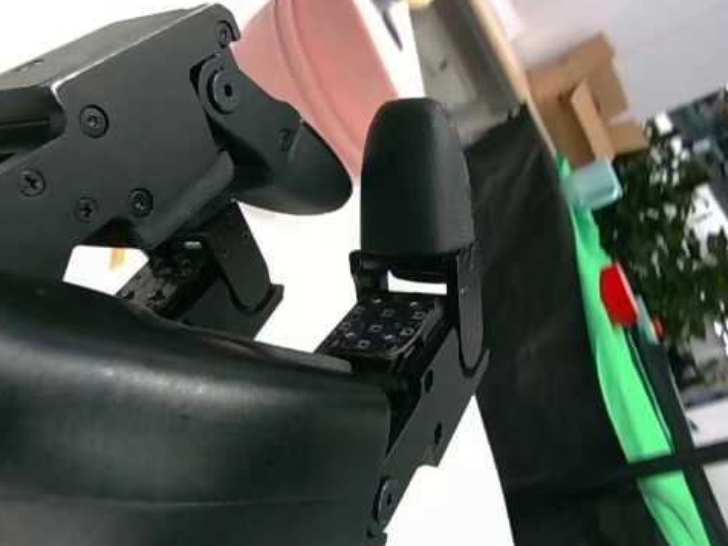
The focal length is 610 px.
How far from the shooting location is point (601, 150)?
6.372 feet

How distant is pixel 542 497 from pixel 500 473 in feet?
0.22

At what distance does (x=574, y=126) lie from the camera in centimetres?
193.6

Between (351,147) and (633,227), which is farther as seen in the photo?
(633,227)

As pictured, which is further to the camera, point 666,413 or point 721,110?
point 721,110

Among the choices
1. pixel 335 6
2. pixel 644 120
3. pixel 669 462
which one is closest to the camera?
pixel 335 6

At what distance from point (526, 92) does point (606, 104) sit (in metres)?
0.39

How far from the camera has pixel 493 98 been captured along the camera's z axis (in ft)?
6.24

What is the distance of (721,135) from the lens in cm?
364.9

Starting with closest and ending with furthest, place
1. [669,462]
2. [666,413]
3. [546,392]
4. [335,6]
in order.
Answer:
[335,6] → [669,462] → [546,392] → [666,413]

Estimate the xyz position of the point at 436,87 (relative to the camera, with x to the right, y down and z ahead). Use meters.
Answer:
(0.231, -0.587, 1.884)

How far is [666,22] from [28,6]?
224.0 cm

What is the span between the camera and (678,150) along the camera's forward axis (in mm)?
3497

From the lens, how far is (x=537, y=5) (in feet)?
6.43

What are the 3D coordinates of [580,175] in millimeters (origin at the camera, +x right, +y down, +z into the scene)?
(382, -173, 1039)

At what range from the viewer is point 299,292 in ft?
1.17

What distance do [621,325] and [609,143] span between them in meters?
1.26

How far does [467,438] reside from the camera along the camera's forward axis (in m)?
0.53

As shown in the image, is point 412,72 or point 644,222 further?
point 644,222

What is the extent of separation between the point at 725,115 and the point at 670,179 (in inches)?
23.46

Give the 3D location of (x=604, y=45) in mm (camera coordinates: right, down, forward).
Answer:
(828, -784, 1994)

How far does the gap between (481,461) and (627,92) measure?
6.784 feet

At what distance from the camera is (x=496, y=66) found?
5.997 feet
